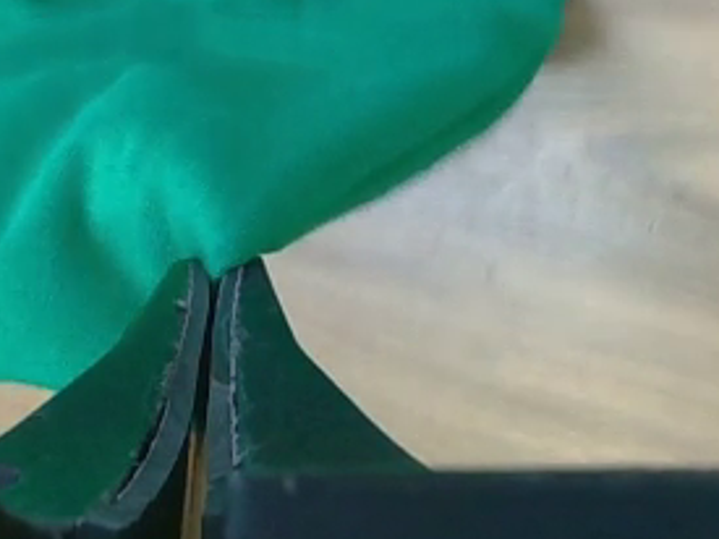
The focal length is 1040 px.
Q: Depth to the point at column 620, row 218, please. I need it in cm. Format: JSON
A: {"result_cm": 26.9}
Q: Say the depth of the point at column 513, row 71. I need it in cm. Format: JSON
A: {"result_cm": 25.4}
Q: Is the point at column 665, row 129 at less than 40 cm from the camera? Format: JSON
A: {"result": true}
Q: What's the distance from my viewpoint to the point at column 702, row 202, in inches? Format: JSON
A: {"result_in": 10.2}
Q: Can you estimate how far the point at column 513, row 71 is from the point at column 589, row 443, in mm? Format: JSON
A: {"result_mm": 104}
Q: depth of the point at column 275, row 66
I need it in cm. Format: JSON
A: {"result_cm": 24.2}
